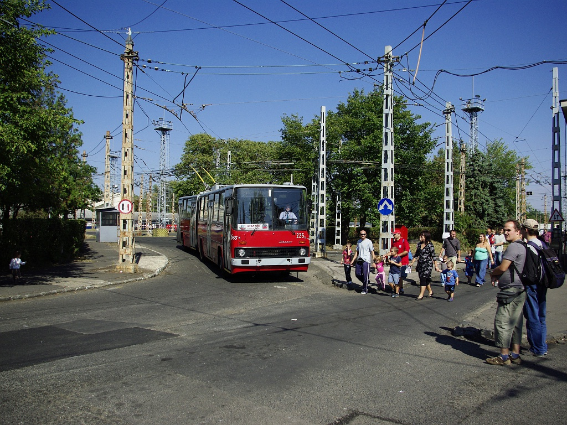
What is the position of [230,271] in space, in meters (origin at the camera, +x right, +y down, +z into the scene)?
(-1.77, 1.95, 15.10)

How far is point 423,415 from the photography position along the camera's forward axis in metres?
4.29

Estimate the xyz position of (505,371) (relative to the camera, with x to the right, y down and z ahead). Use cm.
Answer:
(281, 201, 576)

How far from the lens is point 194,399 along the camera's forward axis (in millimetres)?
4609

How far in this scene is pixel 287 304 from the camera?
11062 millimetres

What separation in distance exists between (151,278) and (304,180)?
28.4m

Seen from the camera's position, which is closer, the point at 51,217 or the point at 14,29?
the point at 14,29

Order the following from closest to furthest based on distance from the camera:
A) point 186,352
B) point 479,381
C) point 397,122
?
point 479,381 → point 186,352 → point 397,122

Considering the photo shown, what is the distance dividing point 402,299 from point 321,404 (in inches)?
327

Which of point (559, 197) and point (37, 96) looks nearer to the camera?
point (37, 96)

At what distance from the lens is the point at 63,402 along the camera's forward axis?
4559mm

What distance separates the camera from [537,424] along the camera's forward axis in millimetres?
4125

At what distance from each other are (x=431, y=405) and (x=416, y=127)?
3671 centimetres

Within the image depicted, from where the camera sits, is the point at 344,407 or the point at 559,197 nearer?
the point at 344,407

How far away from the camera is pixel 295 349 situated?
21.7 feet

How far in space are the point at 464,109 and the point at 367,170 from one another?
39975 millimetres

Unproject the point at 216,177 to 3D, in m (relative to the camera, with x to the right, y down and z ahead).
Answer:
(-6.15, -3.17, 41.72)

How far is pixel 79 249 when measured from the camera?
2397 cm

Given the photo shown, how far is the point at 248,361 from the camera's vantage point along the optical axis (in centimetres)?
596

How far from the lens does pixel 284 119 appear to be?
4669 cm

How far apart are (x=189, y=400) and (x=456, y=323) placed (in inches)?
244

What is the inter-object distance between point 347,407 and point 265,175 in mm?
45460

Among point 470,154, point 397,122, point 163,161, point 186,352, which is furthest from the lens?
point 163,161
